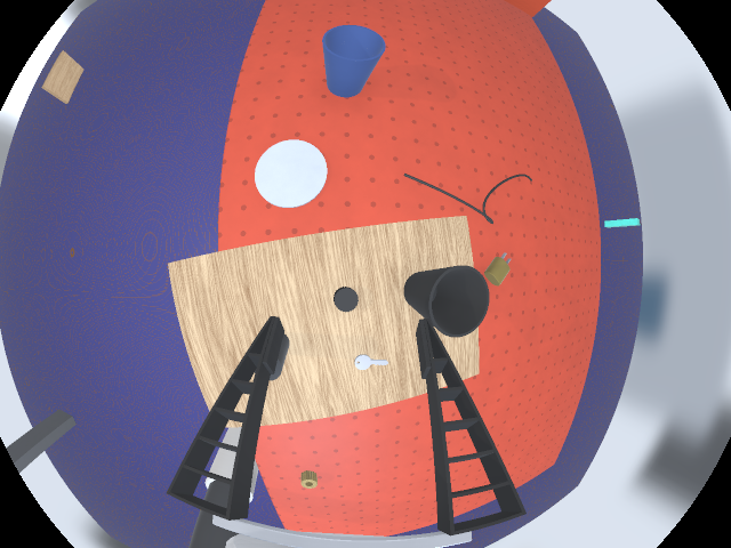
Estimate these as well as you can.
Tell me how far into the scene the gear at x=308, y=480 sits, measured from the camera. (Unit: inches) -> 11.5 in
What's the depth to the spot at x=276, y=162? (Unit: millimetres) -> 280 mm
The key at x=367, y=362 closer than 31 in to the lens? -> yes
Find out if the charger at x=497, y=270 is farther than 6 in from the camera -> yes
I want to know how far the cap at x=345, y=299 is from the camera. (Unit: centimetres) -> 29.5 cm
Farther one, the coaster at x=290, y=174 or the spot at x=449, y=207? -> the spot at x=449, y=207
